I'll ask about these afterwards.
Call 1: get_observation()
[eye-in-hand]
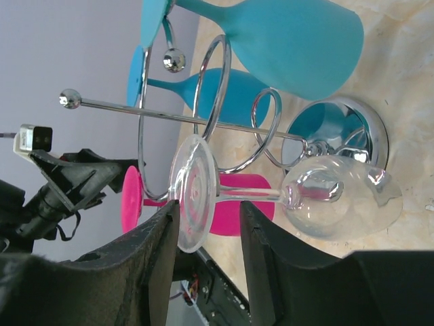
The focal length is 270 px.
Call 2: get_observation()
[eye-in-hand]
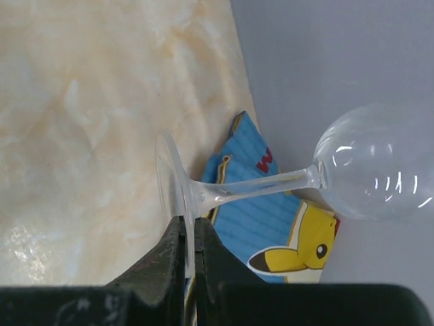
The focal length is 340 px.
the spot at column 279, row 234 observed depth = 14 inches.
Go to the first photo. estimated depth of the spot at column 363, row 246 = 12 inches.
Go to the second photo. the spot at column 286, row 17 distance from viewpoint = 13 inches.
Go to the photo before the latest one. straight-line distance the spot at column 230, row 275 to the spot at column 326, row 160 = 16 inches.
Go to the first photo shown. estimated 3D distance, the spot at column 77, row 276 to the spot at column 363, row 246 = 13 inches.
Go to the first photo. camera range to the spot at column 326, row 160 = 8 inches.
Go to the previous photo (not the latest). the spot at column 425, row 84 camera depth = 10 inches.
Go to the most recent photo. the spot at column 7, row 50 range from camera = 7 inches.
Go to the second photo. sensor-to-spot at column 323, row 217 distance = 15 inches.
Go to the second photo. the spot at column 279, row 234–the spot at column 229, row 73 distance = 7 inches.
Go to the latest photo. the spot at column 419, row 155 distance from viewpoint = 8 inches.
